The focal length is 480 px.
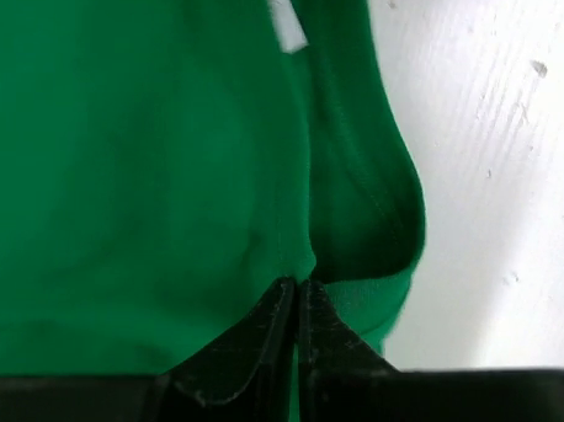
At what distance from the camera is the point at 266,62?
0.563 feet

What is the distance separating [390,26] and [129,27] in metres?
0.093

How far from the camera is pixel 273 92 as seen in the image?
0.571ft

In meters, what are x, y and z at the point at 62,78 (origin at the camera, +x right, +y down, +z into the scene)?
(-0.079, -0.048, 0.182)

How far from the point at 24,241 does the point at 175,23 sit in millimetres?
108

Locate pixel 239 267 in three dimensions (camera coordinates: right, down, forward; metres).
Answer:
(-0.017, 0.023, 0.195)

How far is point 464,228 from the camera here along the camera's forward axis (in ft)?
0.637

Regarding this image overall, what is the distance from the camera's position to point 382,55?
0.179 metres

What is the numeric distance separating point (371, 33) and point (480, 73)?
45 millimetres

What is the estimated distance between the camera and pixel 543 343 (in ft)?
0.673

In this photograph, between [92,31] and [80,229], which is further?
[80,229]

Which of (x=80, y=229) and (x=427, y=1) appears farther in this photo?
(x=80, y=229)

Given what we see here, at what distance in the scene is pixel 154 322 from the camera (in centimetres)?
21.0

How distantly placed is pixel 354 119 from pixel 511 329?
0.385ft

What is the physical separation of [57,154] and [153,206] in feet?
0.133

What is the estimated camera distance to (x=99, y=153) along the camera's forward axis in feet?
0.622

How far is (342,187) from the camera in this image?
0.185m

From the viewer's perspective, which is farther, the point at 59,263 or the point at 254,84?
the point at 59,263

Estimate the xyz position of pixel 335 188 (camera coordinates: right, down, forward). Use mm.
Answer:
(21, -8, 185)

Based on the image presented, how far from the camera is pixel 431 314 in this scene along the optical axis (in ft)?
0.677

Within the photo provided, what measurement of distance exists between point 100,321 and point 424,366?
146mm
